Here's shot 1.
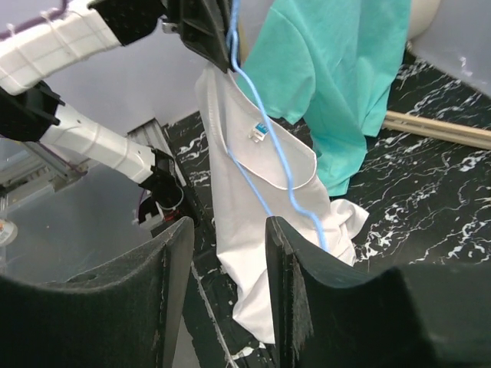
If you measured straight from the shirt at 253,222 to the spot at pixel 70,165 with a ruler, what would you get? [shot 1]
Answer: around 65.0 centimetres
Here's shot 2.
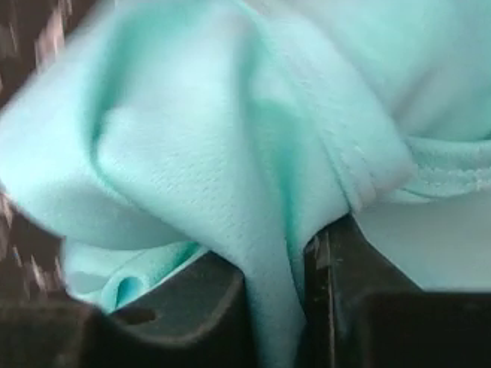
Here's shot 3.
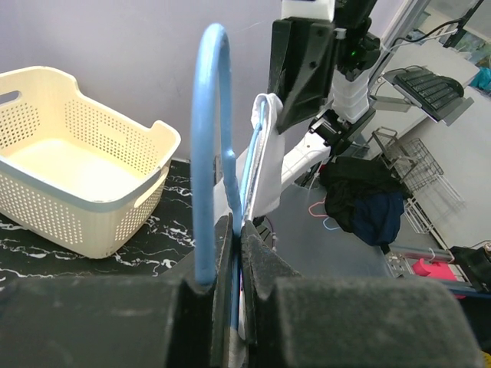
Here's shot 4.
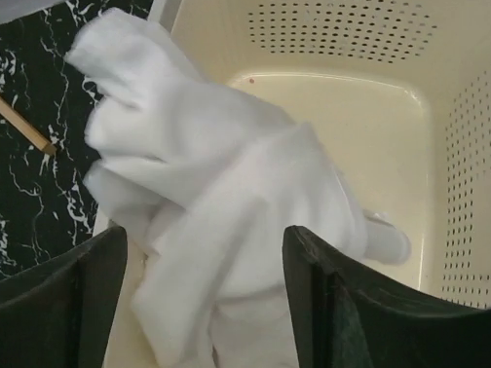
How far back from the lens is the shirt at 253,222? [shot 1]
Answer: around 48.4 centimetres
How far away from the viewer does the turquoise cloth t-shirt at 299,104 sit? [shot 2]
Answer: around 11.2 centimetres
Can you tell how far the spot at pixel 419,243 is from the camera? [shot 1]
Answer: around 55.0 centimetres
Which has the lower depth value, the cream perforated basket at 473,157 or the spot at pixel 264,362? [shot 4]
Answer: the spot at pixel 264,362
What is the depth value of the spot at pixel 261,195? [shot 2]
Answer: around 10.8 centimetres
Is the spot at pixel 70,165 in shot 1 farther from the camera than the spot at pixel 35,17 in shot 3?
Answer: yes
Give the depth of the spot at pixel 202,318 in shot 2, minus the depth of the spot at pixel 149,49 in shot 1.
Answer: -69.4 centimetres
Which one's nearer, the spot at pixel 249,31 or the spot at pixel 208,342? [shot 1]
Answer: the spot at pixel 208,342
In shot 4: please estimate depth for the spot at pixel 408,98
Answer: around 42.2 centimetres
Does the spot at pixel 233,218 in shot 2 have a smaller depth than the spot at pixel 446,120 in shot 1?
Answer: yes
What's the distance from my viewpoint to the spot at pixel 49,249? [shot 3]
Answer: around 57.1 centimetres
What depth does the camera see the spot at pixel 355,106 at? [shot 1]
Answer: around 63.3 centimetres
